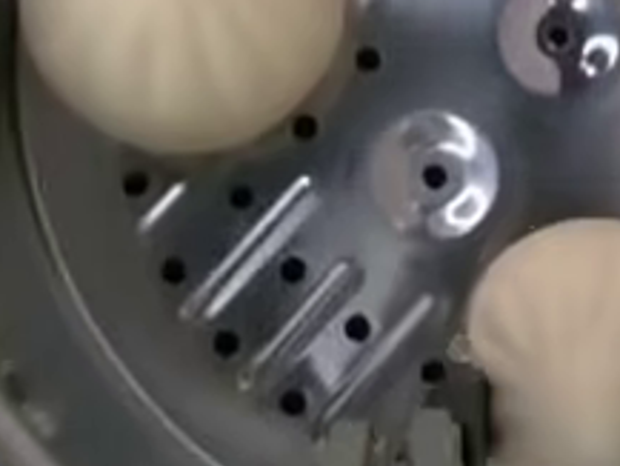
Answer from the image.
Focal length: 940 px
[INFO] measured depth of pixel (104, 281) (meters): 0.26
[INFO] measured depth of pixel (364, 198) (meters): 0.25
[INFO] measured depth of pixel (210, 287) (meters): 0.26
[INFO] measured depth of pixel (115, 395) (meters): 0.24
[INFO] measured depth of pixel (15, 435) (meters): 0.19
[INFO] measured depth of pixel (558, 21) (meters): 0.25
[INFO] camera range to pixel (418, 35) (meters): 0.25
